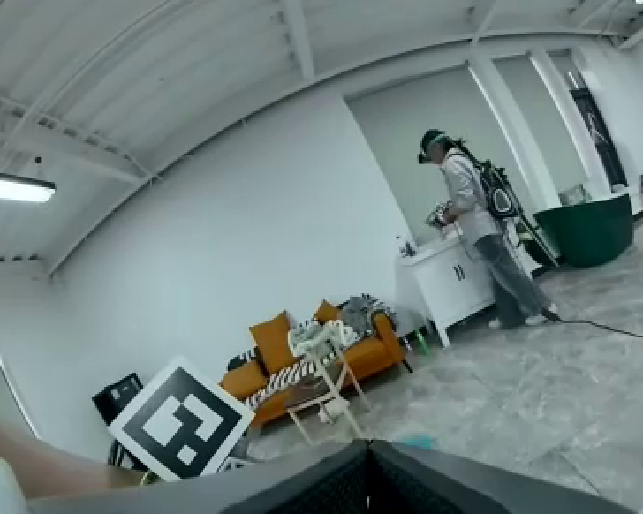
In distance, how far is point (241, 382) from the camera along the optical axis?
81.90 inches

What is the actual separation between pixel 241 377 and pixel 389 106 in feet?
9.832

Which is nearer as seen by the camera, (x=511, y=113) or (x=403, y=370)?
(x=403, y=370)

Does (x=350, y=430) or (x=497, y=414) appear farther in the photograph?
(x=350, y=430)

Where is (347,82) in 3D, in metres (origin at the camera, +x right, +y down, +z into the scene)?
(0.206, -1.827, 2.618)

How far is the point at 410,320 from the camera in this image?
7.920ft

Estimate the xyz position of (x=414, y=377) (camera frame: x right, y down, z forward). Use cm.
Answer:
(67.1, 87.5, 172.8)

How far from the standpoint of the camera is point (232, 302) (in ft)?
8.507

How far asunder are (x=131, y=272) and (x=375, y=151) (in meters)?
2.853

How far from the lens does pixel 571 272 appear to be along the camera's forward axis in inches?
74.78

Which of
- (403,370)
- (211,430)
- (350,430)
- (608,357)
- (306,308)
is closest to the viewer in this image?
(211,430)

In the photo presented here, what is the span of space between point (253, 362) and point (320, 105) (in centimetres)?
258.6

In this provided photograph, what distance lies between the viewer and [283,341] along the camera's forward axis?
231.6 centimetres

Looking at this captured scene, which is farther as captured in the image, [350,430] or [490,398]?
[350,430]

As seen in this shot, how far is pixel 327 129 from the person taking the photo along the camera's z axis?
2.604 meters

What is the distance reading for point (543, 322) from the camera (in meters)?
1.445

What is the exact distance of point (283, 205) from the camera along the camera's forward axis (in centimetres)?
259.9

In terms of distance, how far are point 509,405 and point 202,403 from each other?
1.409m

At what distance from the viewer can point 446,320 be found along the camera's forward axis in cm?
194.0

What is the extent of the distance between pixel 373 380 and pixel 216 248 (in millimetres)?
1946

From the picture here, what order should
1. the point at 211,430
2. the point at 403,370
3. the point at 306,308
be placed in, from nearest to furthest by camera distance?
the point at 211,430 → the point at 403,370 → the point at 306,308

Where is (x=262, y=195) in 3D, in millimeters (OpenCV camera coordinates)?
(-573, -601, 2627)

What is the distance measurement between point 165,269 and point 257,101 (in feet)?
6.177
